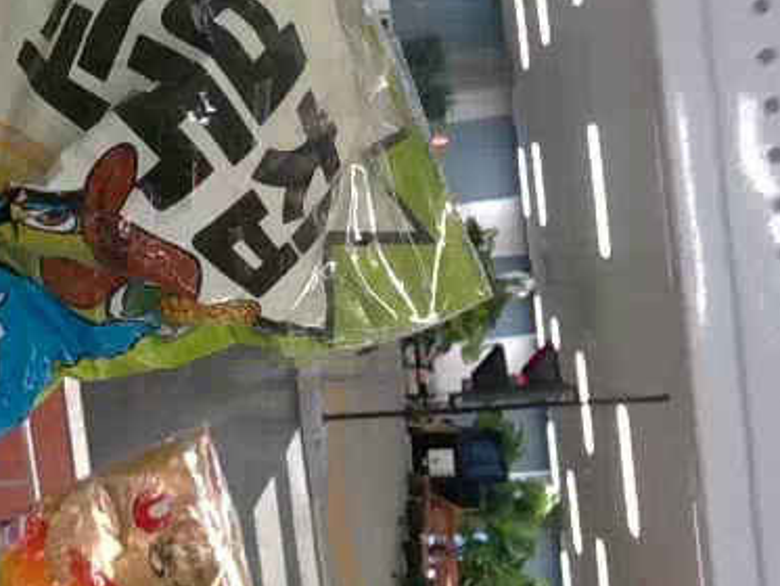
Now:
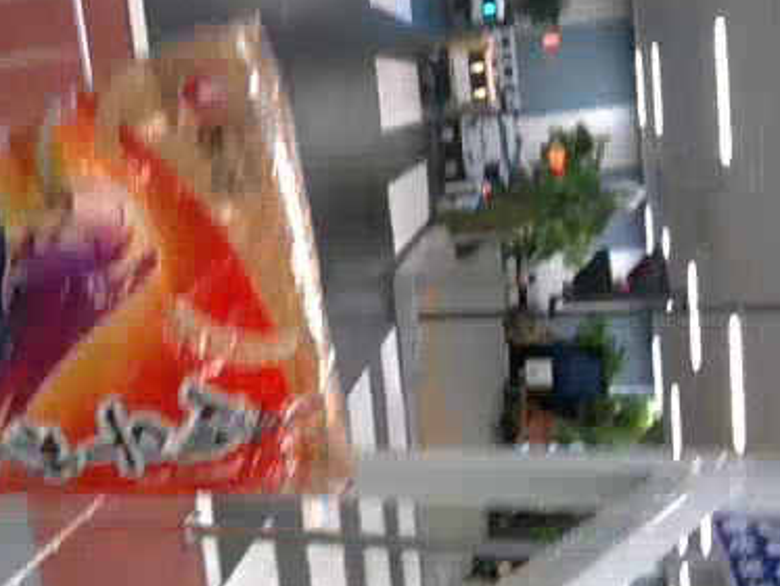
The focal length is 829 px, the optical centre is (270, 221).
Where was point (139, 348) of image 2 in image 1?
out of view
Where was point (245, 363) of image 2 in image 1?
out of view
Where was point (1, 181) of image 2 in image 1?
out of view
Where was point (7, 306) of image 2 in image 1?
out of view
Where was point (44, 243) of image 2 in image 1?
out of view
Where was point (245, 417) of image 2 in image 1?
out of view
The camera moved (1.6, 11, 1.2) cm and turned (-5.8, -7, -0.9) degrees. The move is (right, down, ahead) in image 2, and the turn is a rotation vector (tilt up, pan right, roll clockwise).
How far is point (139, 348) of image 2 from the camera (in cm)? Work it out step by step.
Match in image 1: out of view, so can't triangulate
Depth ~ 26.3 cm
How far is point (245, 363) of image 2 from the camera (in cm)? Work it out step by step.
Match in image 1: out of view, so can't triangulate
Depth ~ 27.1 cm
